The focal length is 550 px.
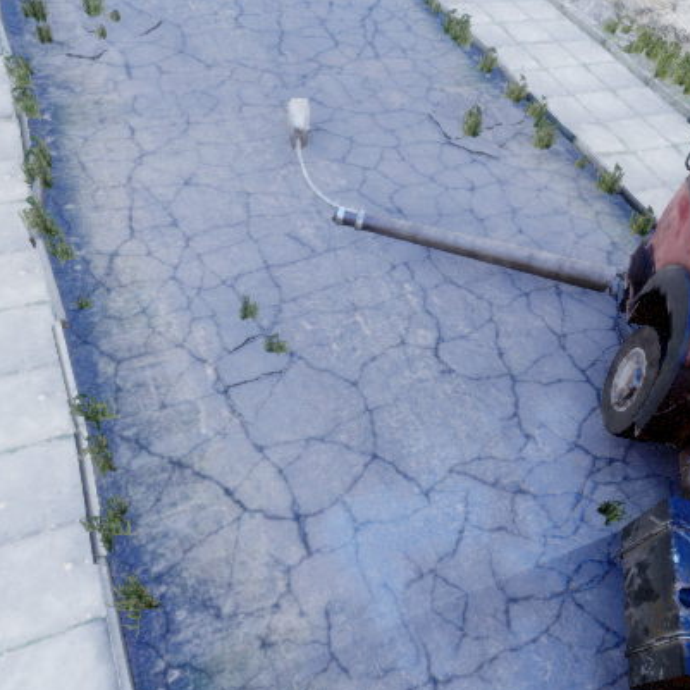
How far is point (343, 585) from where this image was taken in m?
5.01

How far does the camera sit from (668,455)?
637 cm

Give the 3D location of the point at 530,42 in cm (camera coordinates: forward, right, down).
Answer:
(1309, 408, -648)

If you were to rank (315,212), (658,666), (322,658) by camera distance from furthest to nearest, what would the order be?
(315,212) → (322,658) → (658,666)

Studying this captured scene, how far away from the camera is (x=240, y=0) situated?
41.9 feet

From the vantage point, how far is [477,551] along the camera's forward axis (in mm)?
5367

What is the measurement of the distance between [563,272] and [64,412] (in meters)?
6.64

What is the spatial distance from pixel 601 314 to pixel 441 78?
20.7 feet

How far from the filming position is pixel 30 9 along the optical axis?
11157 millimetres

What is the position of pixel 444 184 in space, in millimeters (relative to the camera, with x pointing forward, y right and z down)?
(9385, 1629, -2512)

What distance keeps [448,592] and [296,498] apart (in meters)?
1.79

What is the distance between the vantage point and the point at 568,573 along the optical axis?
17.4 ft

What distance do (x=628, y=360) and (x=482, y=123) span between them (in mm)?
5493

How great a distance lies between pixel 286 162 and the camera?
30.5 ft

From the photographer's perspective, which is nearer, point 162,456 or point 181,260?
point 162,456

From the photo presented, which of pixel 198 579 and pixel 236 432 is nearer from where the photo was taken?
pixel 198 579

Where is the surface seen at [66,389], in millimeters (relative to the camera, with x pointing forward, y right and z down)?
(6112, -3066, 530)

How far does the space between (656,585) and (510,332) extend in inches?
154

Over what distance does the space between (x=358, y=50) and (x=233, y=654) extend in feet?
37.2

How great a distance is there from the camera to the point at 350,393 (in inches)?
256

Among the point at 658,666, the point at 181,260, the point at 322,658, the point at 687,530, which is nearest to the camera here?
the point at 658,666

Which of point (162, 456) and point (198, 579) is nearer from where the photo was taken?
point (198, 579)

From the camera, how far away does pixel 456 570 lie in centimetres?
522
